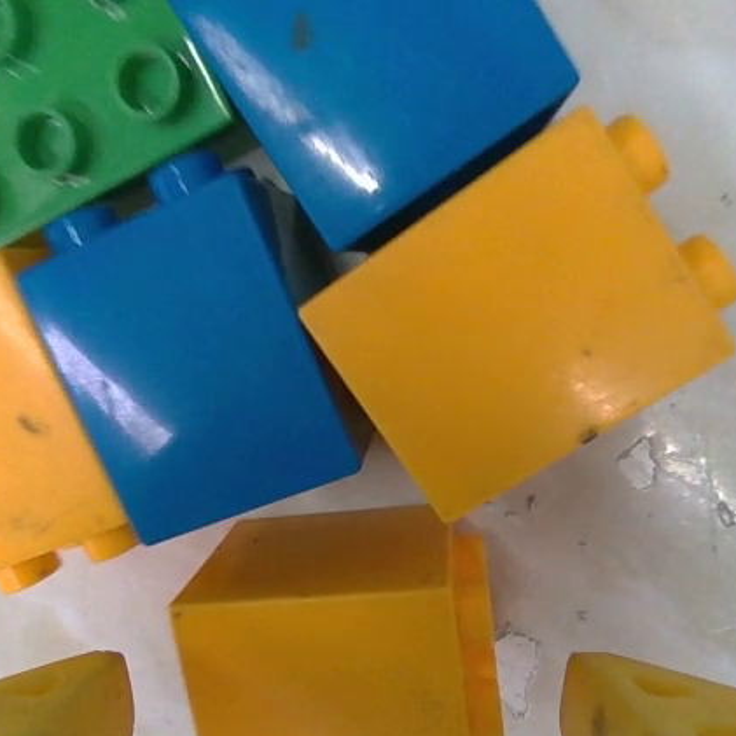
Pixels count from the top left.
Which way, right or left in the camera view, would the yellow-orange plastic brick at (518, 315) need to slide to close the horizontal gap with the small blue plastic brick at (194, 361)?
left
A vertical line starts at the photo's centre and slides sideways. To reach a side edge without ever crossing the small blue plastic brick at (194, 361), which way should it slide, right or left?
right
